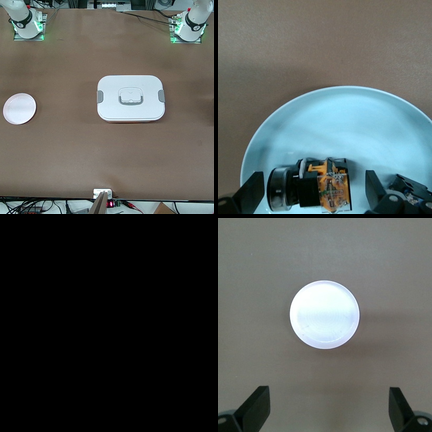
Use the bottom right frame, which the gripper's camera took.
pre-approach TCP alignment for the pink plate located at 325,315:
left by 3.8 cm / up by 2.4 cm
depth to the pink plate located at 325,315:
54.6 cm
